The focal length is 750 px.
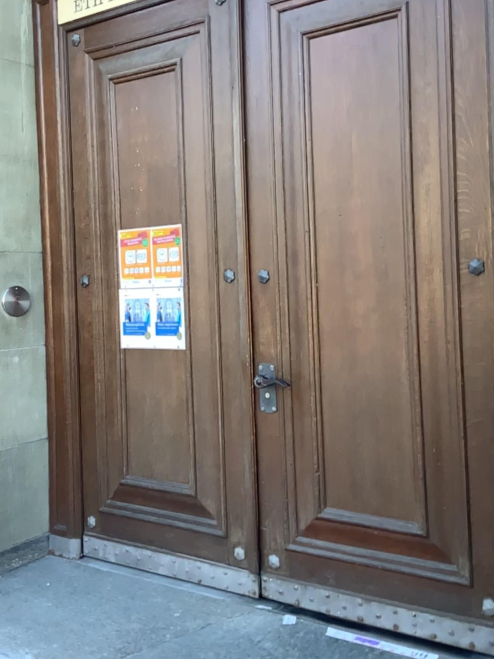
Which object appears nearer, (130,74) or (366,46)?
(366,46)

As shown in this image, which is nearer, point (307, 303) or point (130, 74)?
point (307, 303)

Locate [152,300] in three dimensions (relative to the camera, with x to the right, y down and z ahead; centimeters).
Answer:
(-47, -15, 368)

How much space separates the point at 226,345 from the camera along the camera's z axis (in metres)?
3.46

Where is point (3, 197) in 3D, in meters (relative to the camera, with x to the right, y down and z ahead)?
(-1.27, -0.69, 3.85)

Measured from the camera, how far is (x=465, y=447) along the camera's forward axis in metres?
2.86

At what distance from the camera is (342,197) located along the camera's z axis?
3060 mm

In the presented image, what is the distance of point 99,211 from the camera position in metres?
3.85

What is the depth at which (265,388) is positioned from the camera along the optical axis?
3.33 meters

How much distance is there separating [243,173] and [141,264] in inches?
29.0

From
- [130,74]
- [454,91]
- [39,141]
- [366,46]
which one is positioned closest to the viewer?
[454,91]

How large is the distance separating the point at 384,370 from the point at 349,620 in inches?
41.1

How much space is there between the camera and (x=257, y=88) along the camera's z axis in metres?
3.24

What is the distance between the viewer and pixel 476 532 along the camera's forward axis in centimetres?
286

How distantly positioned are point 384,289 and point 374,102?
754mm

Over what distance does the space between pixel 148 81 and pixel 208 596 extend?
2451 millimetres

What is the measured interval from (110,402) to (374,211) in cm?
175

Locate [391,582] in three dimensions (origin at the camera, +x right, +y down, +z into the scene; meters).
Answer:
(0.58, 1.01, 3.07)

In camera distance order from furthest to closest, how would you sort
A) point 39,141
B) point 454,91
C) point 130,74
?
point 39,141 > point 130,74 > point 454,91

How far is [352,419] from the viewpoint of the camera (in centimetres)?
312

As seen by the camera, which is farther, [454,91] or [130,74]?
[130,74]

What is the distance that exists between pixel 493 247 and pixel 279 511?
1.48 meters

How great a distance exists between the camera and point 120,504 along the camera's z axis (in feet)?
12.6
